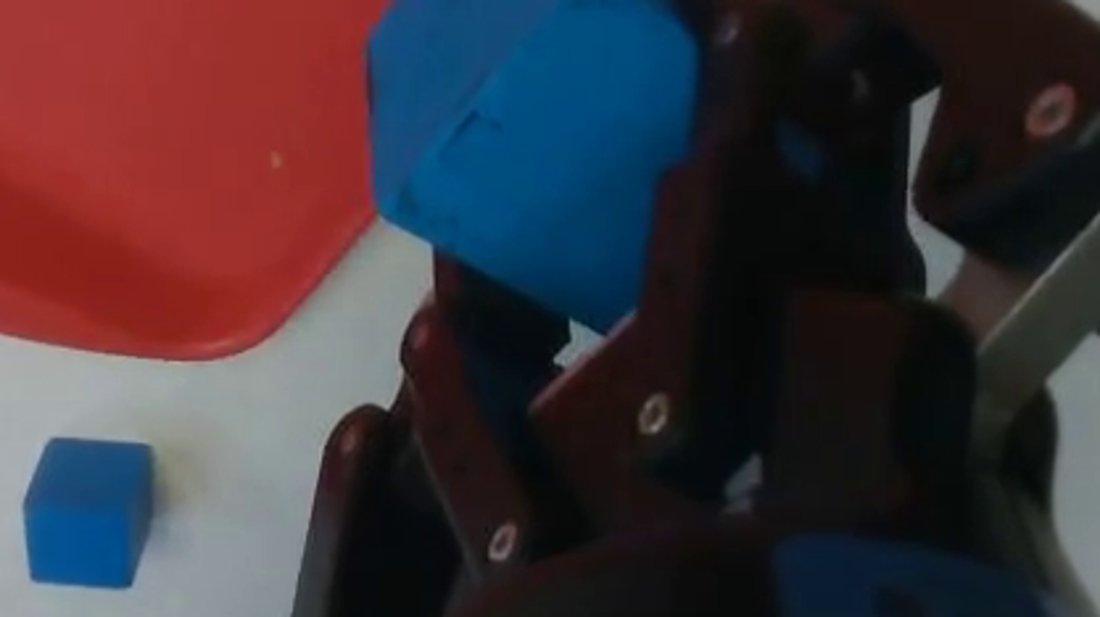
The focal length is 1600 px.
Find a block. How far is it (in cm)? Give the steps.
Position in the image: (91, 491)
Endpoints: (83, 583), (93, 441)
Size in the image = √((93 - 83)² + (583 - 441)²) = 142 px
Physical size ≈ 3.8 cm
Depth = focal length × physical size / size in the image = 1600 × 3.8 / 142 = 42.8 cm
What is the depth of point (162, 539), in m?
0.46
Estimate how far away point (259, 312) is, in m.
0.40
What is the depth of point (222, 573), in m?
0.47
